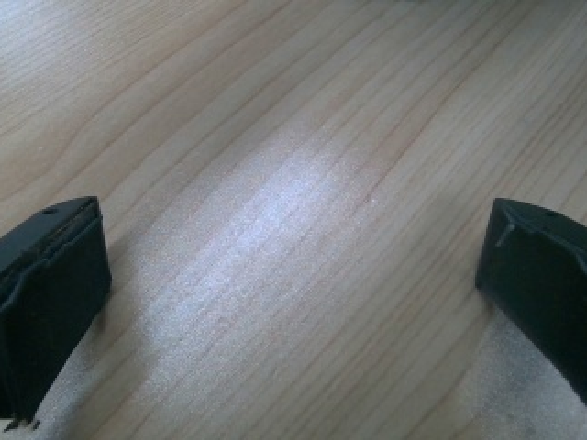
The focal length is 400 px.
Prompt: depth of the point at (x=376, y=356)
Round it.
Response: It's 9 centimeters away.

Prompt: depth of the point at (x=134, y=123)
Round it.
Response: It's 11 centimeters away.

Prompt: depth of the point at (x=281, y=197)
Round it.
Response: It's 11 centimeters away.

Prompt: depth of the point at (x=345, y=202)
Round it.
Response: It's 11 centimeters away.

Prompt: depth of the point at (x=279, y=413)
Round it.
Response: It's 9 centimeters away.

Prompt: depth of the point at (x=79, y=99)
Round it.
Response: It's 12 centimeters away.

